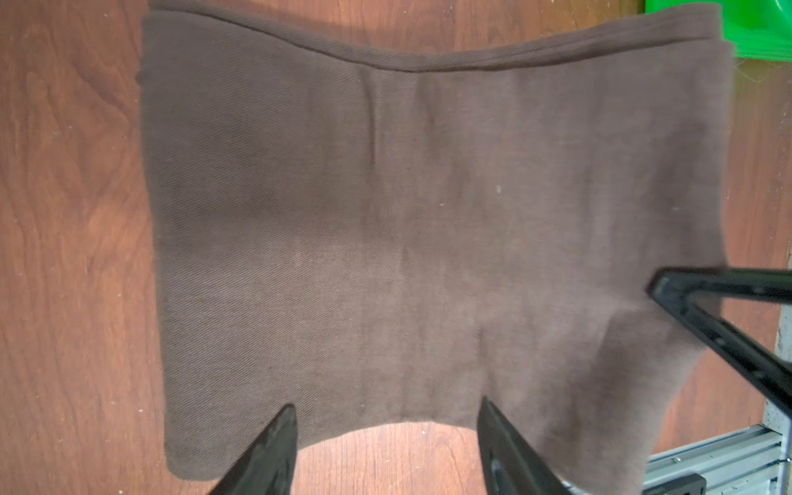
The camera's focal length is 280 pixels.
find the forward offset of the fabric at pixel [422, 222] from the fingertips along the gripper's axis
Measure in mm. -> Roughly 127 mm.
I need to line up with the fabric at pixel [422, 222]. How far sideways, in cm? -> Right by 2.6 cm.
